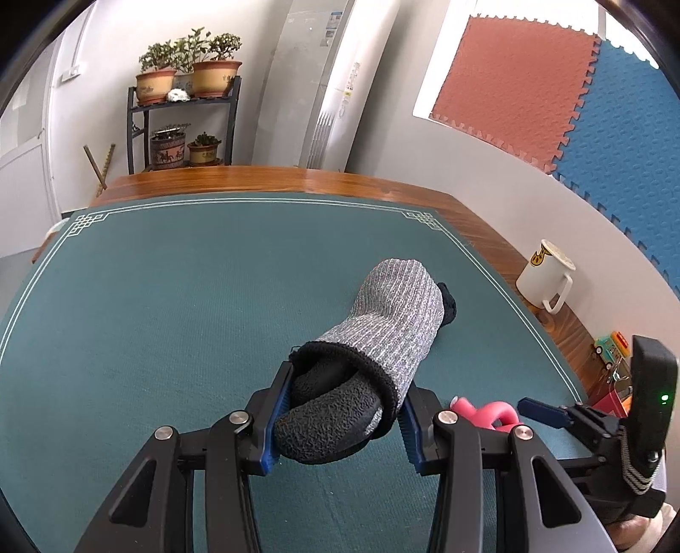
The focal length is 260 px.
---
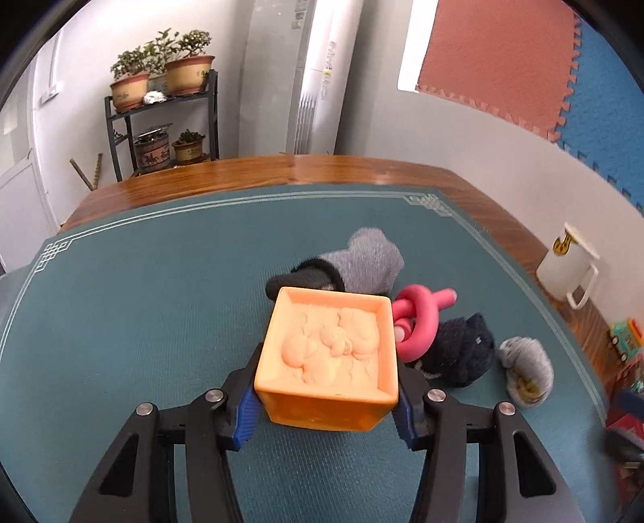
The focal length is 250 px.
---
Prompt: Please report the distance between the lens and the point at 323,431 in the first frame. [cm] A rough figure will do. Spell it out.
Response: seven centimetres

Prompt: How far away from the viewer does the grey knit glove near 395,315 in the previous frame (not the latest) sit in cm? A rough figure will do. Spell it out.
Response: eleven centimetres

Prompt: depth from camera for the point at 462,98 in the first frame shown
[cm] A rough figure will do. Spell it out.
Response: sixty-five centimetres

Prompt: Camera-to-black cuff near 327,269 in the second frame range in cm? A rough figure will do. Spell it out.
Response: fifteen centimetres

